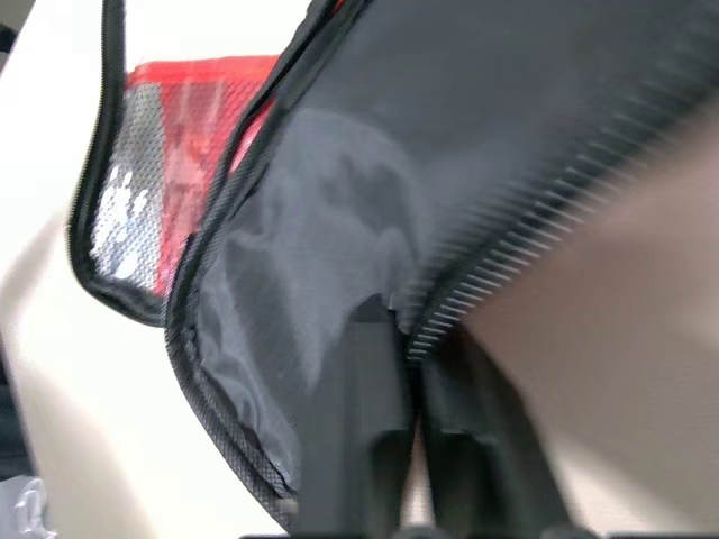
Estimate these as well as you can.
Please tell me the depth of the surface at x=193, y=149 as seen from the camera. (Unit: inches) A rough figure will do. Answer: 8 in
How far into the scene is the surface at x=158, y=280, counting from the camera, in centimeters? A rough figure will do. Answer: 19 cm
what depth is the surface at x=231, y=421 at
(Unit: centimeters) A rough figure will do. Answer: 12 cm
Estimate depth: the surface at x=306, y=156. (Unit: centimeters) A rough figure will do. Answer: 14 cm
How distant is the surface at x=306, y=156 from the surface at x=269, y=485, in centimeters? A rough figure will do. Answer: 9 cm
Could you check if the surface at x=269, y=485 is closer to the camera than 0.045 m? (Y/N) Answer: N
